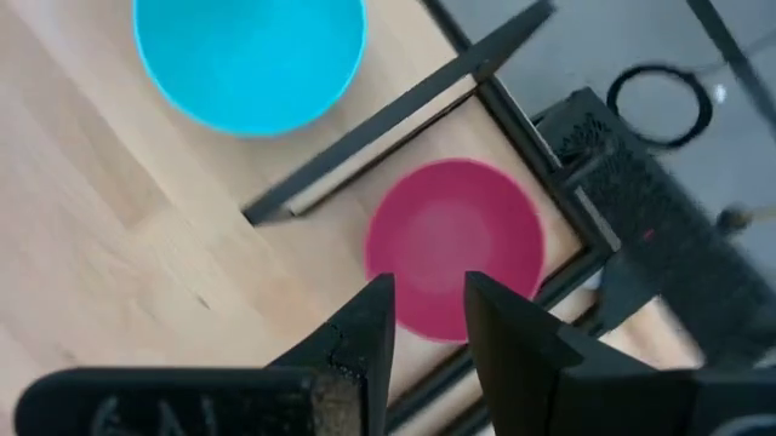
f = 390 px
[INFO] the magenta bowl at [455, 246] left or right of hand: right
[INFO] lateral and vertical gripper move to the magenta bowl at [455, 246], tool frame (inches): right: 2, down: 4
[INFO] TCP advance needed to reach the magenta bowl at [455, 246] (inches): 9
